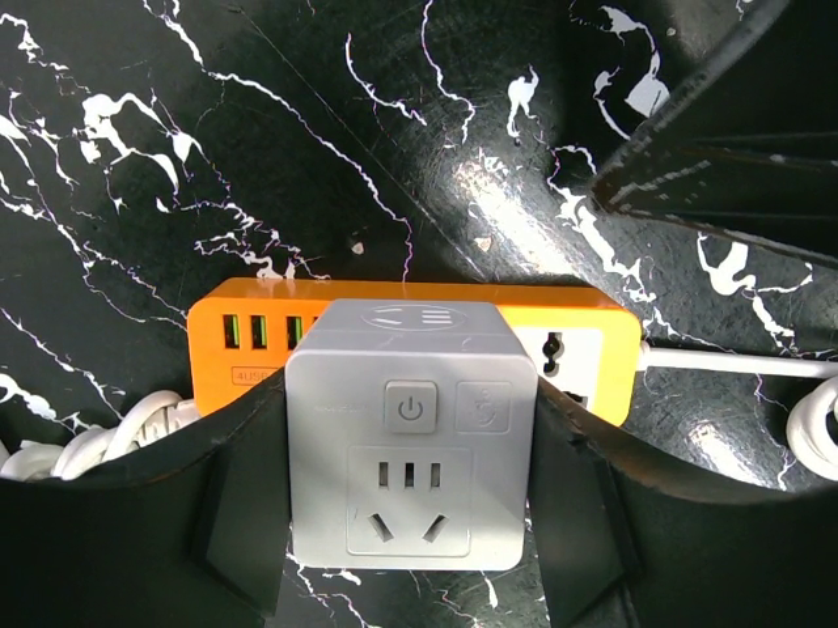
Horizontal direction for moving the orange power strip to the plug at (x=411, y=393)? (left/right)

Right.

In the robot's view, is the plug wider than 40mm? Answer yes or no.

Yes.

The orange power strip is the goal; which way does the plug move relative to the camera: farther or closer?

Farther.

